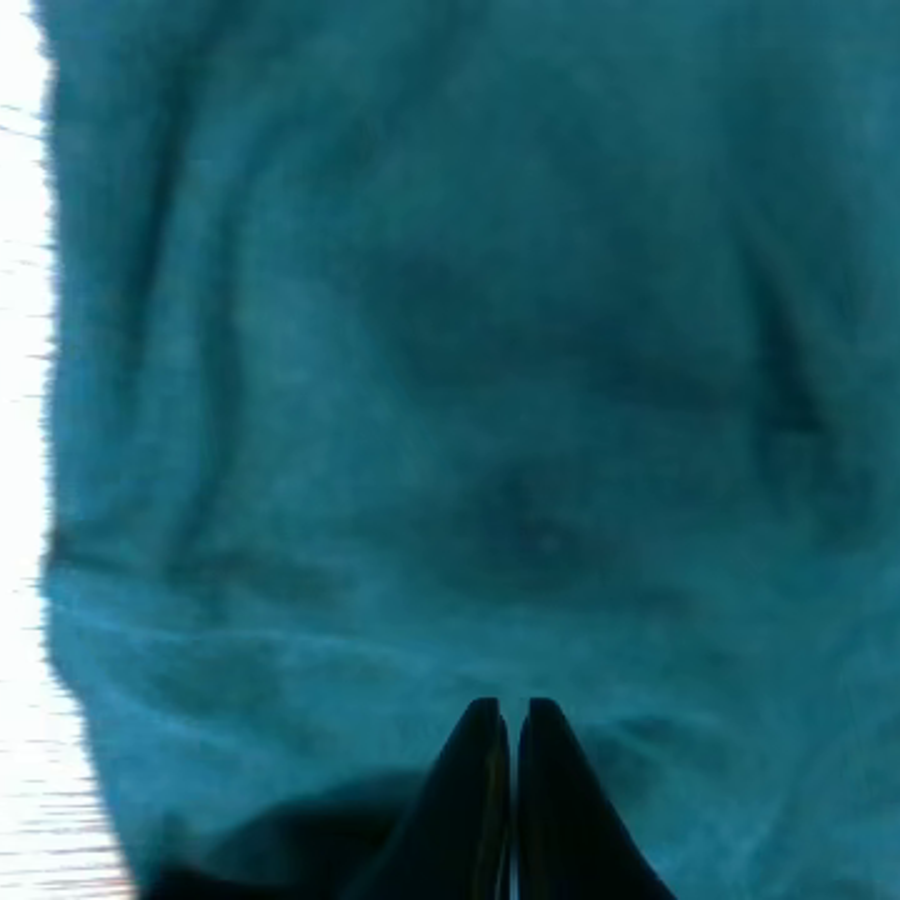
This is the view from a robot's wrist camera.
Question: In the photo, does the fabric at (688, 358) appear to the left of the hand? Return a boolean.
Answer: false

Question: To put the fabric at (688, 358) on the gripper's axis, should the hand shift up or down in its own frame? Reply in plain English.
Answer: In the gripper's frame, pointing straight at the fabric at (688, 358) requires the gripper to move up.

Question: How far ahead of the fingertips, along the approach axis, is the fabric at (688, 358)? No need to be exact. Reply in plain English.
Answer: The forward offset of the fabric at (688, 358) from the gripper's fingertips along the approach axis is 0.05 m.

